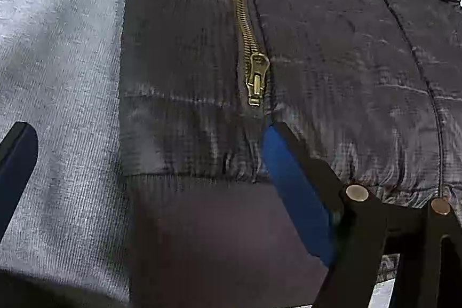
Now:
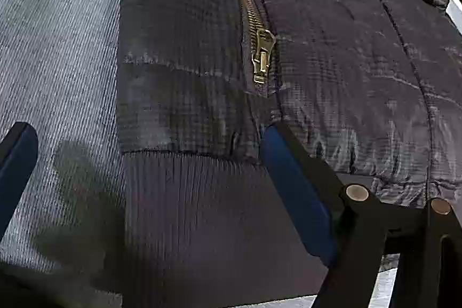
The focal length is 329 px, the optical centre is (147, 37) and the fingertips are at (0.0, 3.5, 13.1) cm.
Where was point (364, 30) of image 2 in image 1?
[366, 40]
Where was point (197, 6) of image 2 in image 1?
[192, 37]
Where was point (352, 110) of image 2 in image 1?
[351, 124]
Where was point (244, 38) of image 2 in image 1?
[239, 63]
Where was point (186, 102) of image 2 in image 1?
[179, 129]
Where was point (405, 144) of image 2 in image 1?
[411, 151]
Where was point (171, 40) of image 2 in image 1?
[167, 73]
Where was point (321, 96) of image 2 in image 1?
[317, 114]
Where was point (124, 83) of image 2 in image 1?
[124, 114]
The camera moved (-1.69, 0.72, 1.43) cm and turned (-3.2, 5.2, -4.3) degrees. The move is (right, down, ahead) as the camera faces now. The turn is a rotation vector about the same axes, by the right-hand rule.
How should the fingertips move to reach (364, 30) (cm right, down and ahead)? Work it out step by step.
In image 1: (366, 40)
Lens distortion: large, but it mostly cancels out here
Without the rotation = (366, 40) rotated by (3.2, -5.2, 4.3) degrees = (325, 36)
Disparity in x = 325 - 364 = -39 px
Pixels from centre = 325 - 147 = 178 px
Depth = (focal length * move right - pixels from centre * move ahead) / disparity = (329 * (-1.69) - 178 * 1.43) / (-39) = (-556.01 - 254.54) / (-39) = -810.55 / (-39) = 20.8 cm
Right of the camera: about 16.3 cm
Down from the camera: about -0.6 cm
Offset = (right, down, depth) - fingertips = (16.3, -0.6, 20.8) - (0.0, 3.5, 13.1) = (16.3, -4.1, 7.7) cm
Between the fingers? no
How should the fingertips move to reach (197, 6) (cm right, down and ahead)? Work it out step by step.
In image 1: (192, 37)
Lens distortion: small
Without the rotation = (192, 37) rotated by (3.2, -5.2, 4.3) degrees = (162, 21)
Disparity in x = 162 - 197 = -35 px
Pixels from centre = 162 - 147 = 15 px
Depth = (focal length * move right - pixels from centre * move ahead) / disparity = (329 * (-1.69) - 15 * 1.43) / (-35) = (-556.01 - 21.45) / (-35) = -577.46 / (-35) = 16.5 cm
Right of the camera = (x - centre x) * depth / focal length = (197 - 147) * 16.5 / 329 = 2.5 cm
Down from the camera = (y - centre y) * depth / focal length = (6 - 37) * 16.5 / 329 = -1.6 cm
Offset = (right, down, depth) - fingertips = (2.5, -1.6, 16.5) - (0.0, 3.5, 13.1) = (2.5, -5.1, 3.4) cm
Between the fingers? no
